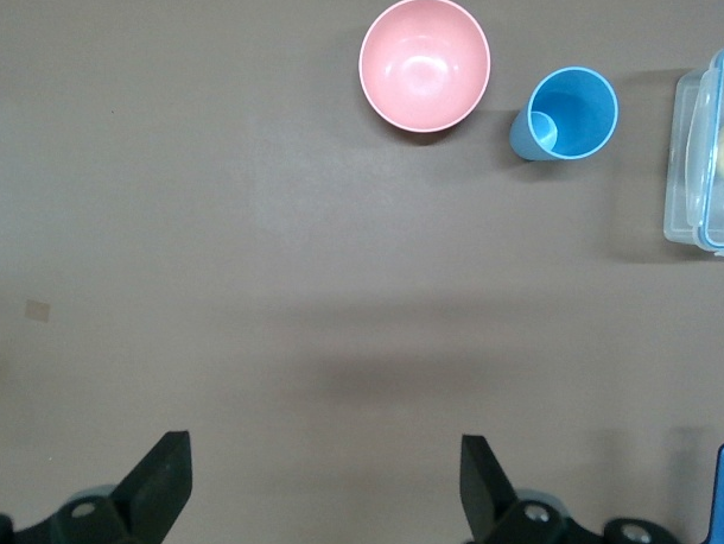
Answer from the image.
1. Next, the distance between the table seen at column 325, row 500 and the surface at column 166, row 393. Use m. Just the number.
0.243
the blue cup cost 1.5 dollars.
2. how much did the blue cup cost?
1.5 dollars
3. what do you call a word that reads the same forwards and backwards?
it's called a palindrome.
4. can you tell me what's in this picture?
a robot gripper's two dark fingers reach in over a plain grey surface with a pink bowl, a blue cup and a clear container with blue edging near the top and right, plus a bit of something blue at the lower right edge.
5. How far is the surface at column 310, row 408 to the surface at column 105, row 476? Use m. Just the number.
0.287
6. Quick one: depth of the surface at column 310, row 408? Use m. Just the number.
0.569
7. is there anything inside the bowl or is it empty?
the bowl is empty.
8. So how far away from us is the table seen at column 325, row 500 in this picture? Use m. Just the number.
0.582
